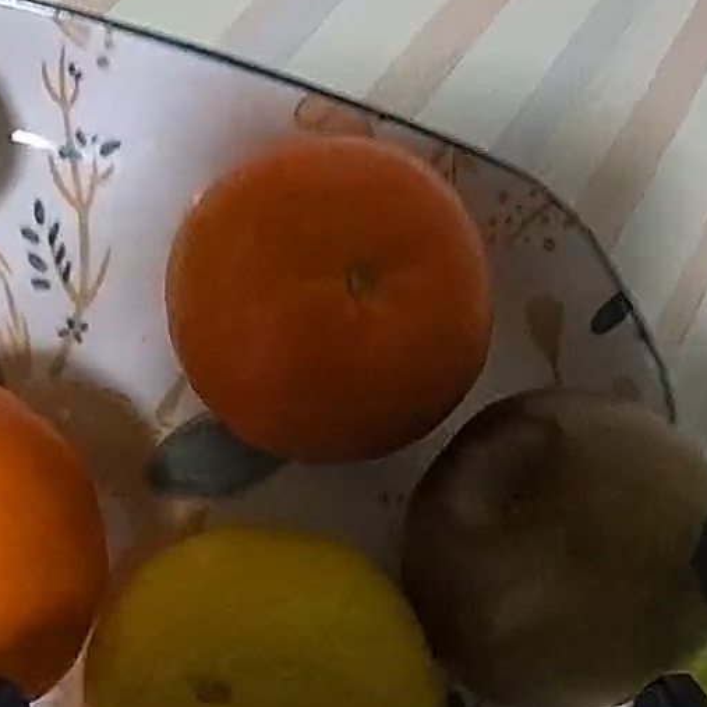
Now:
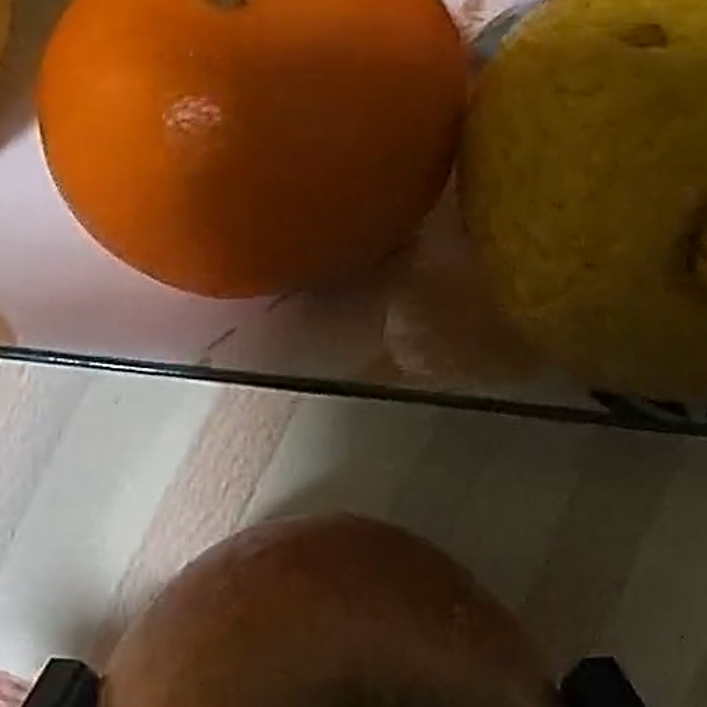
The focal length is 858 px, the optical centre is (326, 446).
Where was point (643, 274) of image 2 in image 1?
out of view
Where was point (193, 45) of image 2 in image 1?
out of view
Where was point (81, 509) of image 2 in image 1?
out of view
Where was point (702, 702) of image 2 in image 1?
out of view
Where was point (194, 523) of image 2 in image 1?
out of view
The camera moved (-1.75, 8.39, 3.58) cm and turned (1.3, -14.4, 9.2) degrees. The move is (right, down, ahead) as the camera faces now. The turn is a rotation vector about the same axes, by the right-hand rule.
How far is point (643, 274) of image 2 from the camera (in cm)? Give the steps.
Same point in image 1: out of view, so can't triangulate
Depth ≈ 9.0 cm
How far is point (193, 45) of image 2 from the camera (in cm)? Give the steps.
Same point in image 1: out of view, so can't triangulate
Depth ≈ 9.7 cm
